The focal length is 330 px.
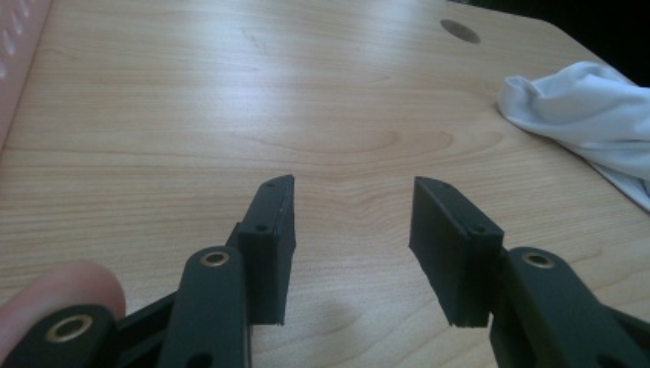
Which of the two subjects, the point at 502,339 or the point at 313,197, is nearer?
the point at 502,339

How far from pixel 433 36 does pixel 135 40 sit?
0.854 feet

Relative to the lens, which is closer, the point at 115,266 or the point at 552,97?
the point at 115,266

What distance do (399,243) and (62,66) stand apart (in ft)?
0.58

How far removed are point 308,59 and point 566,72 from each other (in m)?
0.19

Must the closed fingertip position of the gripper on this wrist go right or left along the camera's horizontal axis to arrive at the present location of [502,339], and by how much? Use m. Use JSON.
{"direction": "right", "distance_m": 0.028}

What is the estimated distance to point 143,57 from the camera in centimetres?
17.8

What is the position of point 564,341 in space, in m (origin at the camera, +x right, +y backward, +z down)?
(0.035, -0.048, 0.023)

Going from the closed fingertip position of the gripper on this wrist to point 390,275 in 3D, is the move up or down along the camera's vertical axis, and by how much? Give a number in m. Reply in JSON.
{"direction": "down", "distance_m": 0.030}

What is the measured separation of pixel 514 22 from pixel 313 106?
1.313 ft

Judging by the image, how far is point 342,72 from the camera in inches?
8.98

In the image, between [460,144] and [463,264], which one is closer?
[463,264]

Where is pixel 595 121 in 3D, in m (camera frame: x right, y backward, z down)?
(0.187, -0.228, -0.043)

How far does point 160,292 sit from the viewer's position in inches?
4.22

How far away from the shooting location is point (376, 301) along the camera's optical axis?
127 millimetres

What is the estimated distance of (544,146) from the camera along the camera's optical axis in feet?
0.81

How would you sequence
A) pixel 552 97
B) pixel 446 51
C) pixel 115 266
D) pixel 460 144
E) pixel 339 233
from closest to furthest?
1. pixel 115 266
2. pixel 339 233
3. pixel 460 144
4. pixel 552 97
5. pixel 446 51

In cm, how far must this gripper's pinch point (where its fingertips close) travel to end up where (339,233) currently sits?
3.2

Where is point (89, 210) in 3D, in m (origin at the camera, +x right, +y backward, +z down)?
(-0.084, -0.117, 0.009)

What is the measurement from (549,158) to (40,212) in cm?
28.7

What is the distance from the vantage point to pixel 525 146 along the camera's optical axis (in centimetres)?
23.7

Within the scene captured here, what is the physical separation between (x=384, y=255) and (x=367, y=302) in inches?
0.93

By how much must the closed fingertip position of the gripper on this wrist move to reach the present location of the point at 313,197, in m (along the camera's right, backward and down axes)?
(-0.015, -0.037, -0.002)

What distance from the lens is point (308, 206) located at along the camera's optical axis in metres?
0.15

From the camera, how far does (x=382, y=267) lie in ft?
0.45

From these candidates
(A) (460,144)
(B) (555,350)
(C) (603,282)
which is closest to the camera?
(B) (555,350)

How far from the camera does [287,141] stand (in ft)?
0.55
